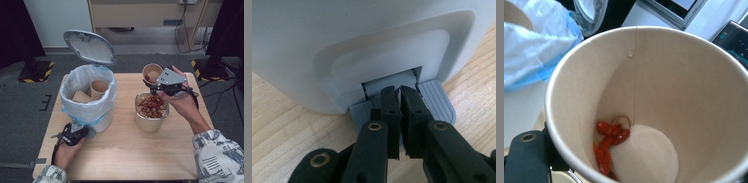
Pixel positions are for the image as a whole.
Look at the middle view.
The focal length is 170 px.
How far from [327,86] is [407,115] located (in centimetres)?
4.1

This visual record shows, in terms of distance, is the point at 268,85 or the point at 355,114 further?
the point at 268,85

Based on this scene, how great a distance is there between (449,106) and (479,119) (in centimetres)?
4.2

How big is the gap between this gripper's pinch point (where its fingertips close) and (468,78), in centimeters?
7.0

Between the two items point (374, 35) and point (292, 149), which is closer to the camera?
point (374, 35)

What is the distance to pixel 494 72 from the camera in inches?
5.27

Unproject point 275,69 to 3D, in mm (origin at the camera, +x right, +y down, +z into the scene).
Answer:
(-38, -8, 65)

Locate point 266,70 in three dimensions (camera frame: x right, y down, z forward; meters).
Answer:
(-0.041, -0.008, 0.065)

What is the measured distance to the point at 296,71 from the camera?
6.7cm

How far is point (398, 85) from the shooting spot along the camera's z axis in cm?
10.2

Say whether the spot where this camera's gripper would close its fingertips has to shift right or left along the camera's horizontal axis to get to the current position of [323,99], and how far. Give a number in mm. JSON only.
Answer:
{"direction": "left", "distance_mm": 41}

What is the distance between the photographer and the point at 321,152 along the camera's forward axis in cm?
6.1

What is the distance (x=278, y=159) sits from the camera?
11.9 centimetres

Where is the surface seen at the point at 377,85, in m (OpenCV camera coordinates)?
(0.002, -0.004, 0.100)

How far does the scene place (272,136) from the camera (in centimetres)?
12.7

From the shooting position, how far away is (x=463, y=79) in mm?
134

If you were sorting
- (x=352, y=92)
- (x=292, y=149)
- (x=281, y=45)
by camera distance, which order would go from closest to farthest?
1. (x=281, y=45)
2. (x=352, y=92)
3. (x=292, y=149)

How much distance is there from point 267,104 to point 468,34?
15.3cm

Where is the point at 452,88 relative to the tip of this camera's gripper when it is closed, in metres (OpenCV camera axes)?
(0.049, -0.009, 0.019)

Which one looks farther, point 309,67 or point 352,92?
point 352,92

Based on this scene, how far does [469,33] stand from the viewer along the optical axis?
0.232ft

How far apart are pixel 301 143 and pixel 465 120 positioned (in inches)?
4.76

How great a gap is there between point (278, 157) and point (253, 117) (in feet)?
0.14

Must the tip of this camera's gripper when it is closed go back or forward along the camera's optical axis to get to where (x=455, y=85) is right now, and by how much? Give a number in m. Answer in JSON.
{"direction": "forward", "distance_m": 0.020}

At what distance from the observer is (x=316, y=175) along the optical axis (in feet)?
0.17

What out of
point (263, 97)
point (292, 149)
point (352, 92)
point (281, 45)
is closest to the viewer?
point (281, 45)

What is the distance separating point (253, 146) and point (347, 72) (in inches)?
4.09
